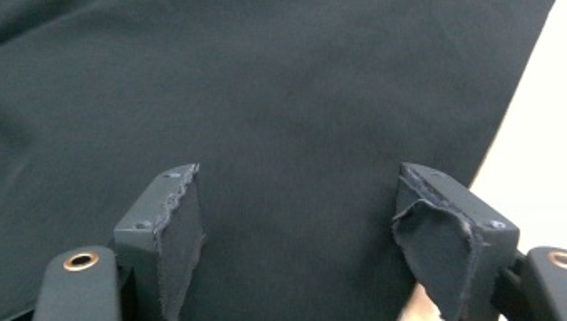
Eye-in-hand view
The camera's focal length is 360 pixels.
- Tell me how far into the scene point (475, 101) sits, measured from the camera. (in metres)
- 0.145 meters
- Point (208, 305) is less than 0.04 meters from camera, true? Return a boolean.
- False
- Distance from camera to the flat cloth at (250, 76): does it exceed 0.32 meters? Return a boolean.
- False
- Depth reading at point (502, 50)? (in metres)
- 0.160 meters
- What depth would a depth sensor at the camera report for point (66, 61)? (in metres)
- 0.173 meters
- How far off is point (502, 146) from whoever took this picture? (in metres)
- 0.128 meters
- Taking depth into account, what's the distance between point (66, 61) and the flat cloth at (250, 76)? (in metres)
- 0.092 meters
- What's the camera depth reading for point (44, 189)? (in metres)
- 0.135 meters
